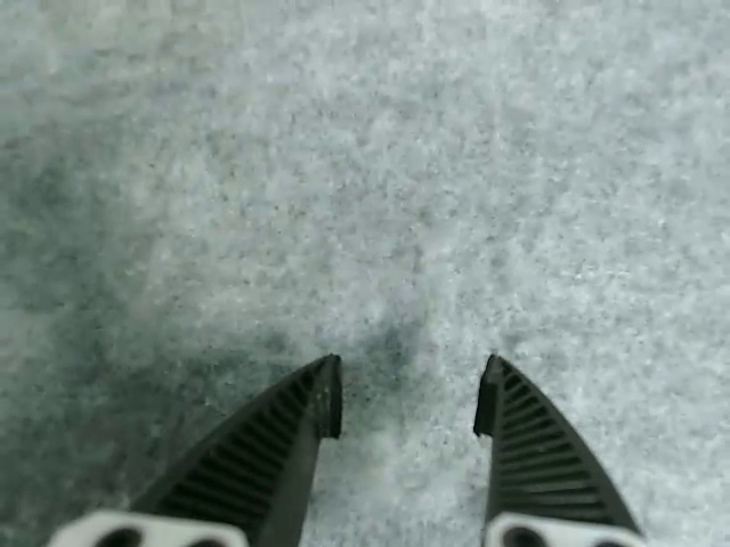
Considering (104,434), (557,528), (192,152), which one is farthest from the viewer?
(192,152)

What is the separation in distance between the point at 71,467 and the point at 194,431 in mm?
31

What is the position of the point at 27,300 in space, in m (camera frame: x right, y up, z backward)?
(-0.096, -0.007, -0.142)

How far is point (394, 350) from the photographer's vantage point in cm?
14.8

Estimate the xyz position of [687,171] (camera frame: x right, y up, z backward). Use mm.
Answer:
(101, 34, -169)

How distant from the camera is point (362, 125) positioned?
0.164m

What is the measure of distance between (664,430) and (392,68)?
138 mm

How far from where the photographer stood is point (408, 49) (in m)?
0.173

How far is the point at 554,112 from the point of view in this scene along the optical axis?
171mm

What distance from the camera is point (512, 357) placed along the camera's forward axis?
14.9cm

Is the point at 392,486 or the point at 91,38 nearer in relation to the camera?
the point at 392,486

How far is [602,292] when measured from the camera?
156 mm

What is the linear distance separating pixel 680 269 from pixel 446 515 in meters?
0.103

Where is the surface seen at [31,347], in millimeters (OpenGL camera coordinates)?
(-93, -20, -139)

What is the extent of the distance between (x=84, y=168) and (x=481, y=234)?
120mm

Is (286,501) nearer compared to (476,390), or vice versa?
(286,501)

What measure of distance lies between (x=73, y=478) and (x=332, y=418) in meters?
0.070

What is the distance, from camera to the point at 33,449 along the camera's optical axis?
13.2 cm

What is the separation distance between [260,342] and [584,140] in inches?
4.78

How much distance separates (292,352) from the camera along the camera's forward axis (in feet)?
0.477

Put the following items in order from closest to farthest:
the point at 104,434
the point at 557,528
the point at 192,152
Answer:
the point at 557,528 → the point at 104,434 → the point at 192,152

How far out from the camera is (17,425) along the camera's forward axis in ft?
0.437

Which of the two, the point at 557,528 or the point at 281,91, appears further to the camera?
the point at 281,91
